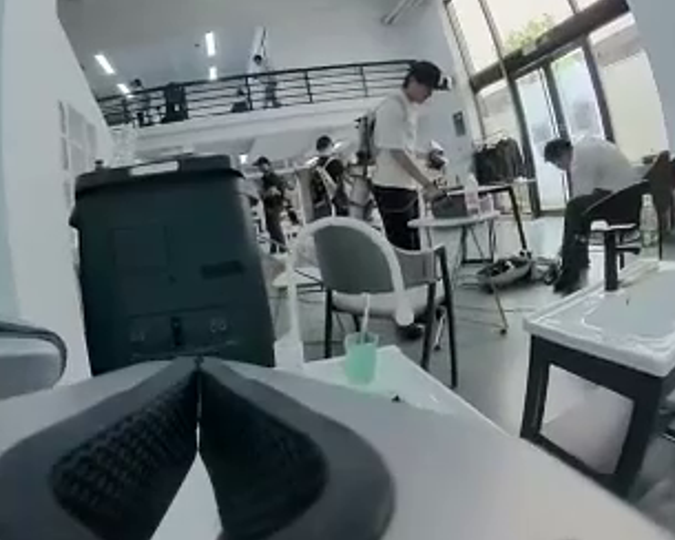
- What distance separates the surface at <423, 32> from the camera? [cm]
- About 603.4 cm.
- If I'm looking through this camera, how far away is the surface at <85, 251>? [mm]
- About 740 mm.
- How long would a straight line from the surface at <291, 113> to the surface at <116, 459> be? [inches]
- About 253.6 in.
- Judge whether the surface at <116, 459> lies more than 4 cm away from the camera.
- Yes.
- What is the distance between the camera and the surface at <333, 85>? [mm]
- About 6035 mm.
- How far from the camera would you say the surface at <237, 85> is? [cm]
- About 545.1 cm.
